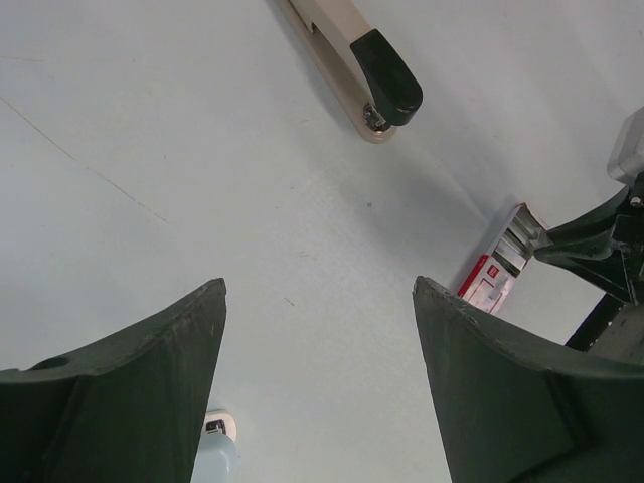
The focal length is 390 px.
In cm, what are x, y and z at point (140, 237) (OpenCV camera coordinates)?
(-13.4, -0.5, 28.2)

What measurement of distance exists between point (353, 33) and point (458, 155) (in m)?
0.144

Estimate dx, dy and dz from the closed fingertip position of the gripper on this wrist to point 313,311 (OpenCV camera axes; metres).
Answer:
(-0.008, 0.036, 0.169)

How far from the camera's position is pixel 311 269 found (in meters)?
0.318

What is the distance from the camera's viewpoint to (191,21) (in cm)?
29.0

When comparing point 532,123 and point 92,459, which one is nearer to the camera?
point 92,459

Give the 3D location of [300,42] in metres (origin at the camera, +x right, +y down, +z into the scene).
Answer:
(-0.020, -0.162, 0.313)

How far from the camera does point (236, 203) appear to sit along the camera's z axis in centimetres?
30.1

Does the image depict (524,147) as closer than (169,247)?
No

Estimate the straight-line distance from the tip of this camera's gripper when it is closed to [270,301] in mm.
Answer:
167

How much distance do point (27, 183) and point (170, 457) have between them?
252 mm

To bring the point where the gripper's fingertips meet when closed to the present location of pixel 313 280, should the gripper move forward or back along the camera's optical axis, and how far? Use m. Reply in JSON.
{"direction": "forward", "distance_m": 0.169}

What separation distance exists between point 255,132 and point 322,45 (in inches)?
3.45

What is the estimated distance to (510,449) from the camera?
74mm

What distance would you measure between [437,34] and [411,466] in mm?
383

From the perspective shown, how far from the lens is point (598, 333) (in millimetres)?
403

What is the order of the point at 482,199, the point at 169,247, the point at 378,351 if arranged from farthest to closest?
the point at 482,199 → the point at 378,351 → the point at 169,247

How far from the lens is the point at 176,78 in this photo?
288 mm

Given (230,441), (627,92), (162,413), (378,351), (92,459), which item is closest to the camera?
(92,459)

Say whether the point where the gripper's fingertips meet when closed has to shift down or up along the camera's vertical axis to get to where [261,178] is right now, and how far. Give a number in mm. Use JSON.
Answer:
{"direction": "up", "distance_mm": 69}

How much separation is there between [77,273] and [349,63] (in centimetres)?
24.5

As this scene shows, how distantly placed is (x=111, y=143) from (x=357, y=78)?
0.185 m

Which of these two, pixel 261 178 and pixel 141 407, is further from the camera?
pixel 261 178

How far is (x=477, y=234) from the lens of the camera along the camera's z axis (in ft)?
1.186

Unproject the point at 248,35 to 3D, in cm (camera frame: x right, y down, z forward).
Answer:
(-6.0, -16.1, 30.1)

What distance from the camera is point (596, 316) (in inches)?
15.90

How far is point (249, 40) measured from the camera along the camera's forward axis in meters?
0.302
